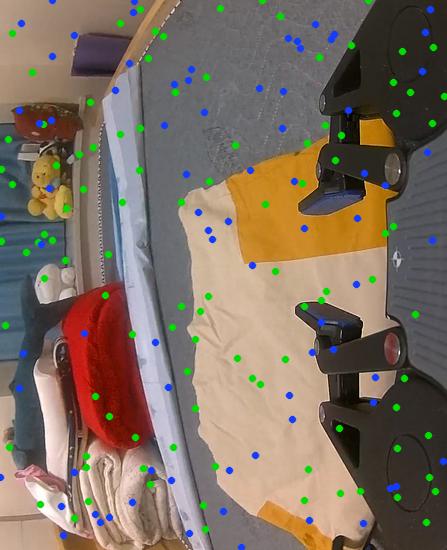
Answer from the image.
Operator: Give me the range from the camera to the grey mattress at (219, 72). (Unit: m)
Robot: 0.48
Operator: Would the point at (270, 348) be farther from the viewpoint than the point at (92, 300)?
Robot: No.
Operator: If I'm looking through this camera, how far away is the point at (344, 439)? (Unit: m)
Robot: 0.08
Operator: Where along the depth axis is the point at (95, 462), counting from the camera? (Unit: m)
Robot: 0.90
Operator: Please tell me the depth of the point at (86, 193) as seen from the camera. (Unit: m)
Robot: 1.34
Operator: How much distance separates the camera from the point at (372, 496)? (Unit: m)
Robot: 0.05
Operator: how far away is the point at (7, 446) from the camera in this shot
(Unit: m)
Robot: 1.02
